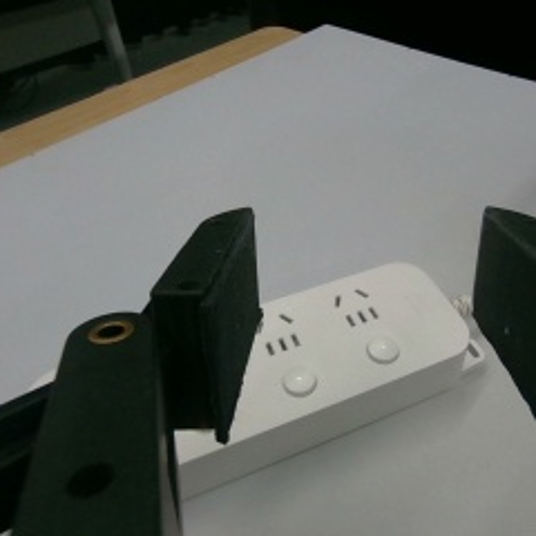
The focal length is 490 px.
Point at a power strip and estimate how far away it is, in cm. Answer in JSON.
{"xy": [365, 347], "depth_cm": 23.2}
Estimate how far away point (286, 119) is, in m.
0.45
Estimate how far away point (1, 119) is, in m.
1.81
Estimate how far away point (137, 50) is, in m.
2.14
